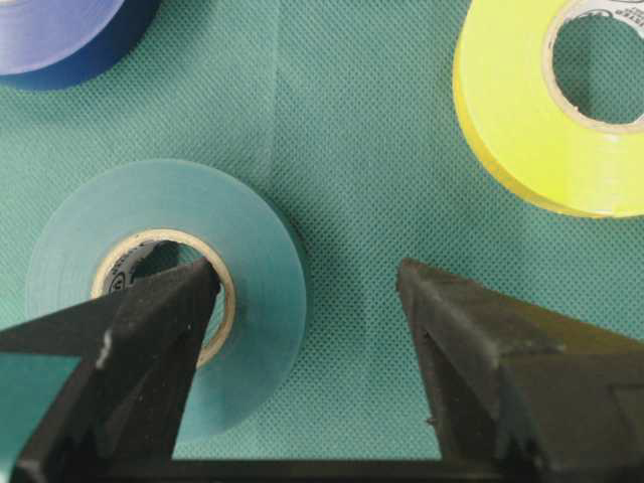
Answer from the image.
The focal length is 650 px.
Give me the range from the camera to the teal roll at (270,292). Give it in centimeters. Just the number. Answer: 16.0
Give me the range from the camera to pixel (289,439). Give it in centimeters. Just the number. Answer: 17.8
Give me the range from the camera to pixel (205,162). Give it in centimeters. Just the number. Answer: 18.0
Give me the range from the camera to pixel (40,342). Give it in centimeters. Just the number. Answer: 9.3
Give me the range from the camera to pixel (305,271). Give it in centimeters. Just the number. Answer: 16.6
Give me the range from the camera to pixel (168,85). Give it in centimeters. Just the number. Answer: 18.1
